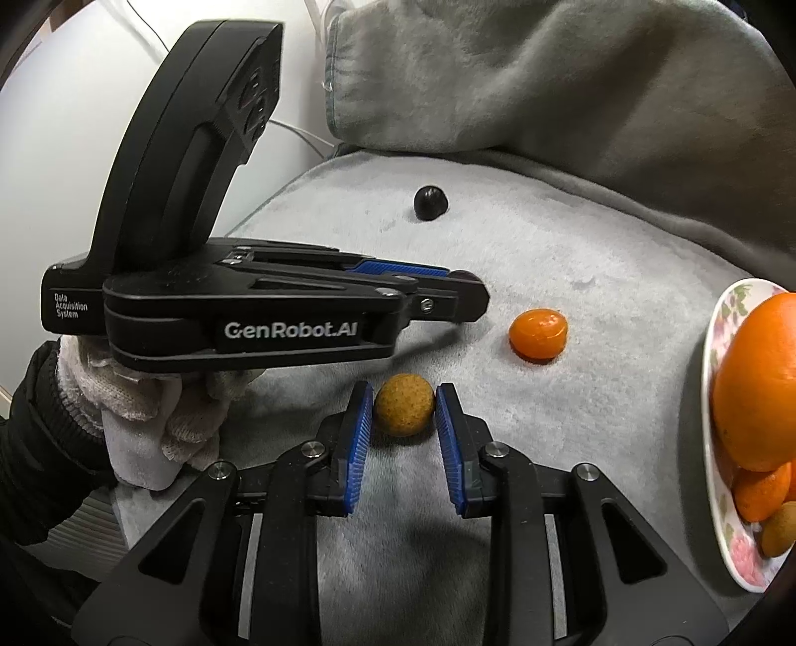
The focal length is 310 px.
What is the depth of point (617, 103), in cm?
13.9
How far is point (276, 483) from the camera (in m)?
0.06
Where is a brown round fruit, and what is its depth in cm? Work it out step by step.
Position in the image: (404, 400)
Edge pixels: (404, 373), (404, 436)
Span in pixels = 436 - 373 = 63 px
Real span ≈ 2.6 cm
Distance from the camera = focal length * real span / span in pixels = 310 * 2.6 / 63 = 12.8 cm
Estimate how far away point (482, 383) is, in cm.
13.8
